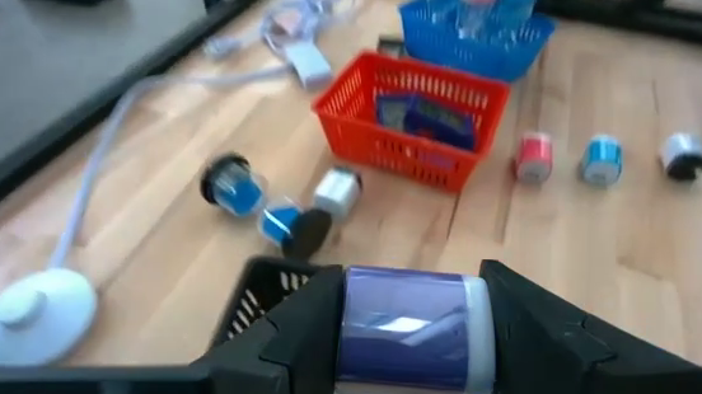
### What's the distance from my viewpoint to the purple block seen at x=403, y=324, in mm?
The distance from the camera to the purple block seen at x=403, y=324 is 90 mm.

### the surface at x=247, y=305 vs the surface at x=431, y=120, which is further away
In terms of distance to the camera, between the surface at x=247, y=305 and the surface at x=431, y=120 the larger belongs to the surface at x=431, y=120.

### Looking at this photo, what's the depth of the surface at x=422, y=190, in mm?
From where the picture was taken, the surface at x=422, y=190 is about 367 mm away.

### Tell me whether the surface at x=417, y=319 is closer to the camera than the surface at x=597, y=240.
yes

